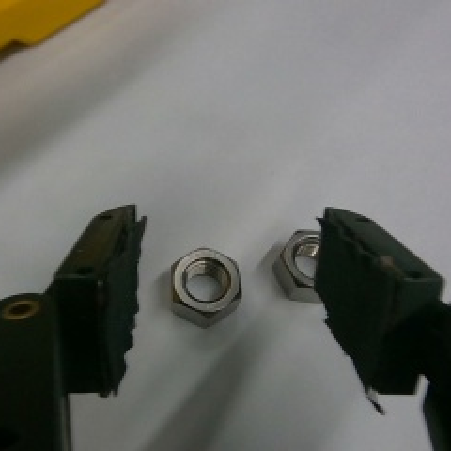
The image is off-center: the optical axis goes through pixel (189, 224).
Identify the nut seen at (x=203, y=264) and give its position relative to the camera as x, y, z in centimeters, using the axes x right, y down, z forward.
[0.5, 1.2, 13.0]
